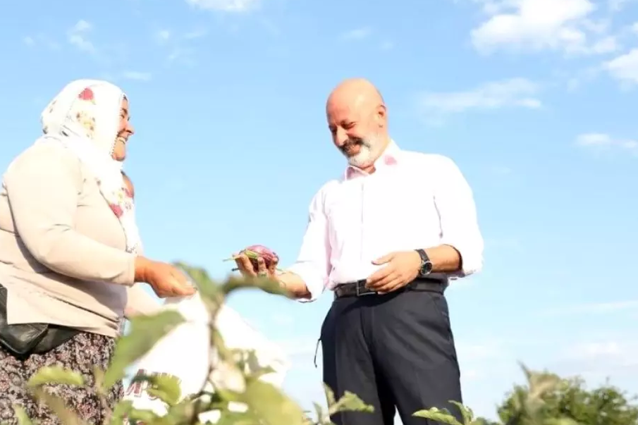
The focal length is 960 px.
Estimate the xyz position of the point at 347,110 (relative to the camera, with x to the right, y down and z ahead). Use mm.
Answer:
(151, -548, 5148)

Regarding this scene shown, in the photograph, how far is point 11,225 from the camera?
3704 millimetres

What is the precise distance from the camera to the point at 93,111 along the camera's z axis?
4059mm

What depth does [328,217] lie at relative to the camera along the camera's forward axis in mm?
5174

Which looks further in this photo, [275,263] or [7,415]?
[275,263]

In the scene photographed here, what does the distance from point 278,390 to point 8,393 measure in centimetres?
275

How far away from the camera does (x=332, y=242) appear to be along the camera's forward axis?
16.6 feet

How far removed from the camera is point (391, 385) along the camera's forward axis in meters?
4.70

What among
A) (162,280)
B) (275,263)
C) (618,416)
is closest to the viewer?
(162,280)

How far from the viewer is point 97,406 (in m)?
3.72

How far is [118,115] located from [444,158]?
1.79 metres

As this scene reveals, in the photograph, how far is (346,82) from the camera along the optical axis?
5284mm

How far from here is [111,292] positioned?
3.90 meters

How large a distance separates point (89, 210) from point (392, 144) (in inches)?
78.0

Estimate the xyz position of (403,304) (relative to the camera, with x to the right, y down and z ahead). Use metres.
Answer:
(0.41, 0.45, 4.63)

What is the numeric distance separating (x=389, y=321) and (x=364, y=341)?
191 mm

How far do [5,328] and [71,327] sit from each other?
255 millimetres

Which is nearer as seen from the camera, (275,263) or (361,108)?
(275,263)

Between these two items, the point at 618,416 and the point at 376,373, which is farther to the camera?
the point at 618,416

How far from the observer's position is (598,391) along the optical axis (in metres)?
44.0

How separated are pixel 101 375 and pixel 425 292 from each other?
3.15m

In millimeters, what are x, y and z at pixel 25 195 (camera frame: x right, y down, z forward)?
(-1087, -63, 3523)

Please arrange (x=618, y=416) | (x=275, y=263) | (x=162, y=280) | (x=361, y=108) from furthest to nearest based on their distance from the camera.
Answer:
(x=618, y=416), (x=361, y=108), (x=275, y=263), (x=162, y=280)
